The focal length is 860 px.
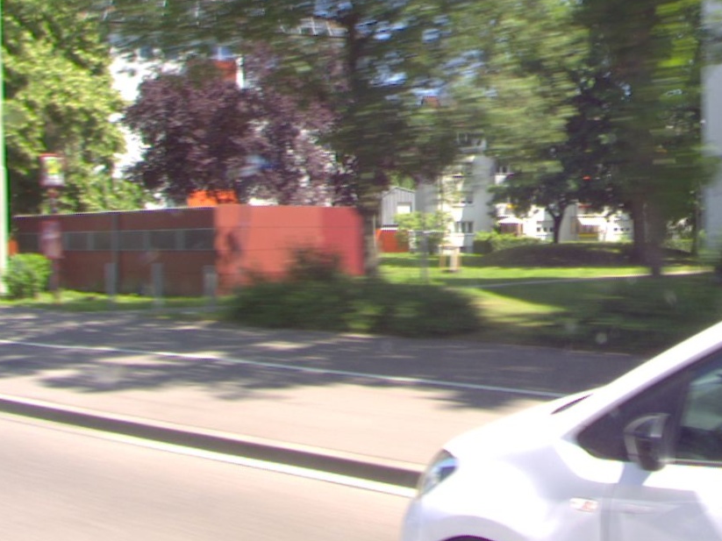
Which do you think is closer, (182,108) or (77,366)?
(77,366)

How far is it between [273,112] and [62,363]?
29.9m

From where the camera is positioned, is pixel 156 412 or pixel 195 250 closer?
pixel 156 412

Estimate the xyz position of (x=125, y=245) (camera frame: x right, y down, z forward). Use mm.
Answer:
(-6405, -712, 26126)

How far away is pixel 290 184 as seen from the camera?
118 ft

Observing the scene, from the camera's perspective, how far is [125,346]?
493 inches

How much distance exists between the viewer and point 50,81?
30.7m

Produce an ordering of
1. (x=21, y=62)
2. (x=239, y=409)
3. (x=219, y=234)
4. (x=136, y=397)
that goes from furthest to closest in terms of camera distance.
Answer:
(x=21, y=62) → (x=219, y=234) → (x=136, y=397) → (x=239, y=409)

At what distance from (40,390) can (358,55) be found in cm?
957

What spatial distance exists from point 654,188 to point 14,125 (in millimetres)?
22712

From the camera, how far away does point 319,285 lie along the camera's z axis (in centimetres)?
1390

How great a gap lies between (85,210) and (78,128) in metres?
5.54

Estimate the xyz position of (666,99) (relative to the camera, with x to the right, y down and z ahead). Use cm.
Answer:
(355, -193, 958)

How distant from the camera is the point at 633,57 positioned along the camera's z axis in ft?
35.9

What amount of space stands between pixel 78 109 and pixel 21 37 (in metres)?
2.86

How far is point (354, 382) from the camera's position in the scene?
888 centimetres

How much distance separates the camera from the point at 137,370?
404 inches

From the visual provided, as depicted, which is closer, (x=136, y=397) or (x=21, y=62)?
(x=136, y=397)

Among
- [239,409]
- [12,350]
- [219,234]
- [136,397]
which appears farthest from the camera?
[219,234]

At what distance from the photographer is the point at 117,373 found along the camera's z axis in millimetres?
10100

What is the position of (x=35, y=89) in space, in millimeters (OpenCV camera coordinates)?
(-9975, -5530, 29807)

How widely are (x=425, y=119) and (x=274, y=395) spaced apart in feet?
30.7

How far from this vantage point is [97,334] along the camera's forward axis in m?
14.3
